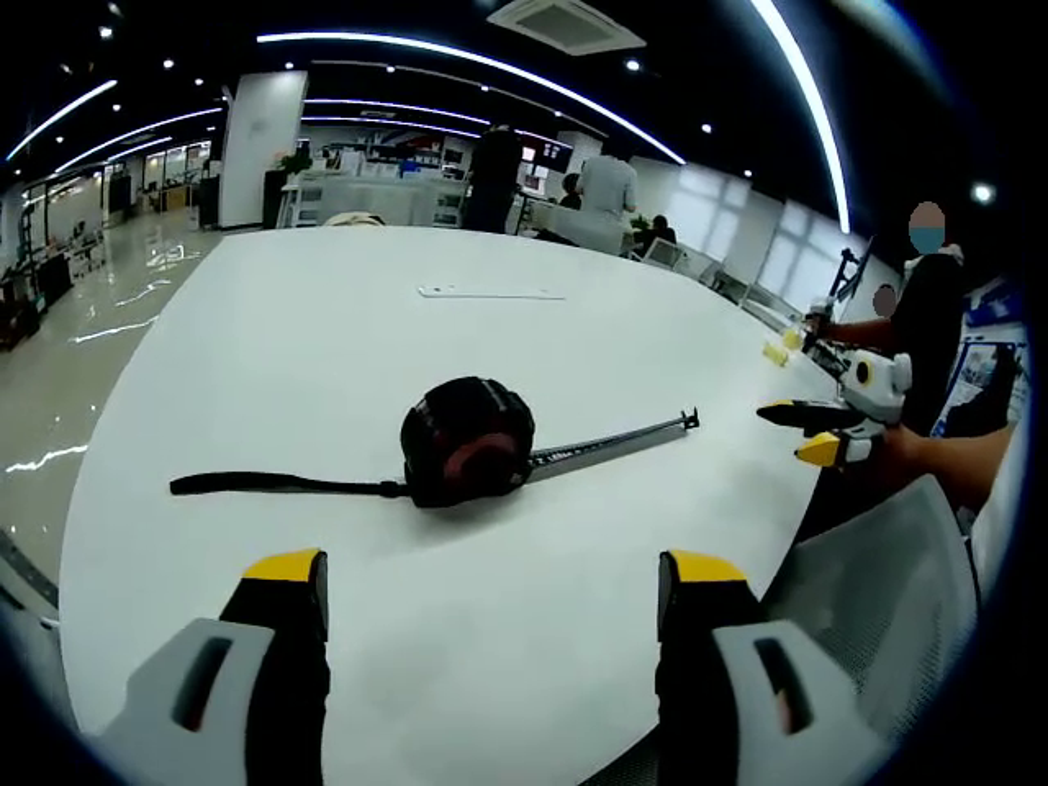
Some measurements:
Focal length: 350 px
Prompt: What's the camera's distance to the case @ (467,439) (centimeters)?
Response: 19.3 centimeters

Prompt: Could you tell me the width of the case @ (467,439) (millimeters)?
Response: 85 millimeters

